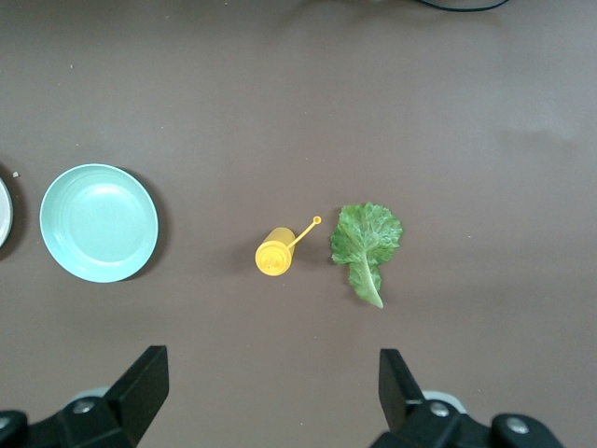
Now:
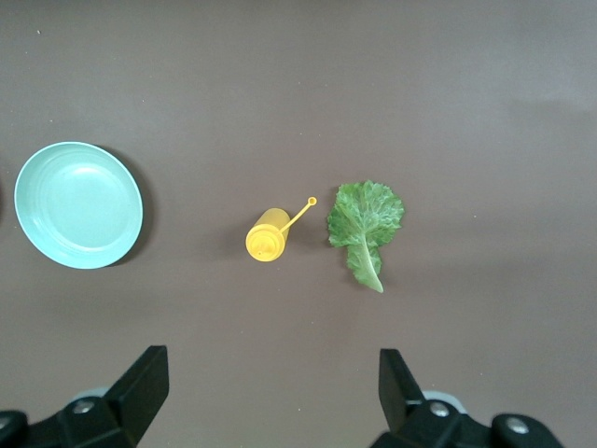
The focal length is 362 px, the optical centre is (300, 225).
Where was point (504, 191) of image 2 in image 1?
[496, 214]
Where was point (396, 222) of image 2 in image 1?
[395, 241]
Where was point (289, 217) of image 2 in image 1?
[295, 236]
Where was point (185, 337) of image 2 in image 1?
[193, 350]
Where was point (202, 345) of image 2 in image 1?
[209, 359]
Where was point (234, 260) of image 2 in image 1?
[242, 276]
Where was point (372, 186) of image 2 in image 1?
[372, 207]
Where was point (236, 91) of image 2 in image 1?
[248, 120]
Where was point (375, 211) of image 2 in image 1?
[375, 231]
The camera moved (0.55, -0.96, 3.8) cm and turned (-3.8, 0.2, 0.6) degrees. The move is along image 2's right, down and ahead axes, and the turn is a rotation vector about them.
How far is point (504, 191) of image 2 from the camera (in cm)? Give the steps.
In image 1: (496, 214)
Lens distortion: small
With the camera's turn undone = (496, 214) rotated by (3.8, -0.2, -0.6) degrees = (495, 188)
Parallax in x = 495 - 504 = -9 px, too small to triangulate
Depth ~ 56.2 cm
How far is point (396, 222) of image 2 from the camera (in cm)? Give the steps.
In image 1: (395, 241)
Lens distortion: small
With the camera's turn undone = (395, 241) rotated by (3.8, -0.2, -0.6) degrees = (394, 216)
Parallax in y = 216 - 222 = -6 px, too small to triangulate
Depth ~ 55.8 cm
